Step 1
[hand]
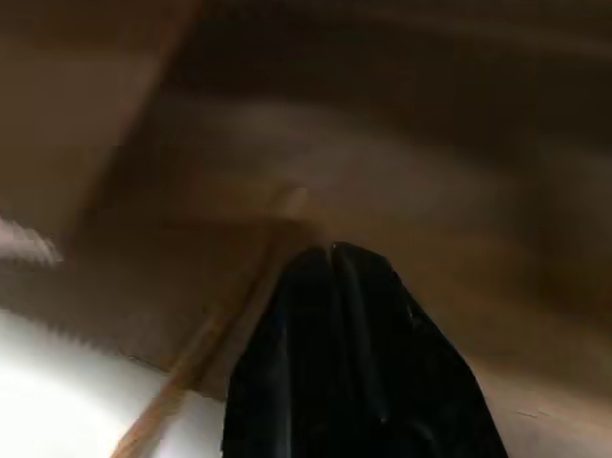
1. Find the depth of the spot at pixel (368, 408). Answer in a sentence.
Along the camera's viewing axis, the spot at pixel (368, 408) is 6.2 centimeters out.
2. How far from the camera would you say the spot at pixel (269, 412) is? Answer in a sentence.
As far as I can tell, the spot at pixel (269, 412) is 6.2 centimeters from the camera.
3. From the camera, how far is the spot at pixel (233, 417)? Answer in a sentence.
Relative to the camera, the spot at pixel (233, 417) sits at a depth of 6.4 centimeters.
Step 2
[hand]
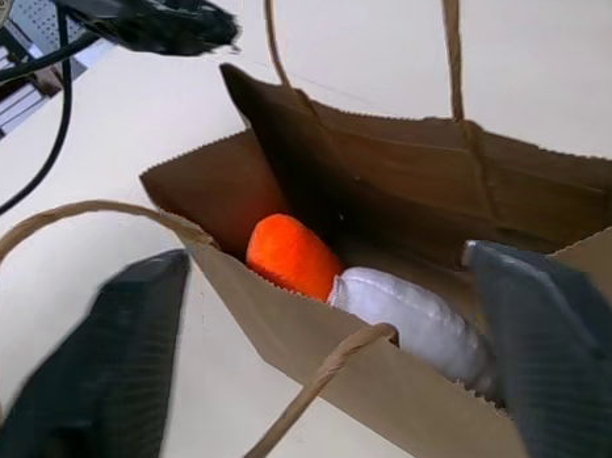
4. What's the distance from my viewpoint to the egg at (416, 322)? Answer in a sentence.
The distance between the lens and the egg at (416, 322) is 22.3 centimeters.
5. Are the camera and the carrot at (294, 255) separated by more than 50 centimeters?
no
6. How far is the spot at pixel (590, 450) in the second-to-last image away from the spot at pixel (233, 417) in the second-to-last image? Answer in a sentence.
The spot at pixel (590, 450) in the second-to-last image and the spot at pixel (233, 417) in the second-to-last image sit about 6.5 centimeters from each other.
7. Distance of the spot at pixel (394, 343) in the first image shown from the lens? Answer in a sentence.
The z-distance from the camera to the spot at pixel (394, 343) in the first image shown is 6.8 centimeters.
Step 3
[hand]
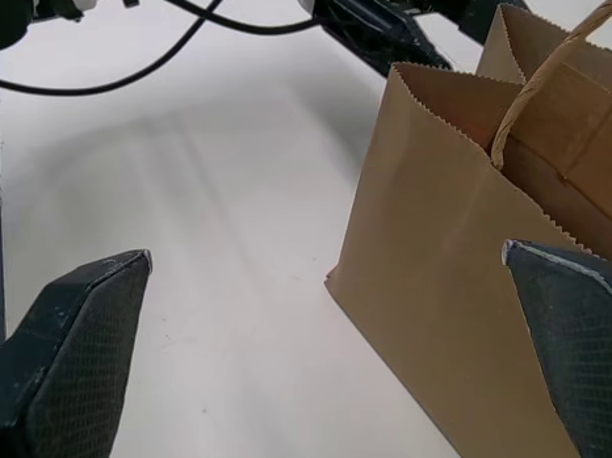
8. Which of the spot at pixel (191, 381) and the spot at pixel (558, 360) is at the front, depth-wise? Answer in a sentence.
Between the spot at pixel (191, 381) and the spot at pixel (558, 360), the one more in the foreground is the spot at pixel (558, 360).
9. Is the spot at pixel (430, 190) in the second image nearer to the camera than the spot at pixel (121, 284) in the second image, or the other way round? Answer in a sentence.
Between the spot at pixel (121, 284) in the second image and the spot at pixel (430, 190) in the second image, the one that comes first in depth is the spot at pixel (121, 284) in the second image.
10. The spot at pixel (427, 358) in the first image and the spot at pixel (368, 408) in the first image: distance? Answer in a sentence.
The Euclidean distance from the spot at pixel (427, 358) in the first image to the spot at pixel (368, 408) in the first image measures 1.1 centimeters.
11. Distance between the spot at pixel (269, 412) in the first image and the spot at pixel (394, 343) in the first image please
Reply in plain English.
Straight-line distance, the spot at pixel (269, 412) in the first image to the spot at pixel (394, 343) in the first image: 1.8 centimeters.
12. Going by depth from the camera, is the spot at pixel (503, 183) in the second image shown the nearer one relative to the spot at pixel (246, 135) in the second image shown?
yes
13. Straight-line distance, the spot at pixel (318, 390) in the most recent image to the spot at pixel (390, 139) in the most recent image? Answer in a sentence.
The spot at pixel (318, 390) in the most recent image and the spot at pixel (390, 139) in the most recent image are 14.0 centimeters apart.
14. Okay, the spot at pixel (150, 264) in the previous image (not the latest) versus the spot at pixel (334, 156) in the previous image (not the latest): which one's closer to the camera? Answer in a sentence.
In the depth comparison of the spot at pixel (150, 264) in the previous image (not the latest) and the spot at pixel (334, 156) in the previous image (not the latest), the closer one is the spot at pixel (150, 264) in the previous image (not the latest).
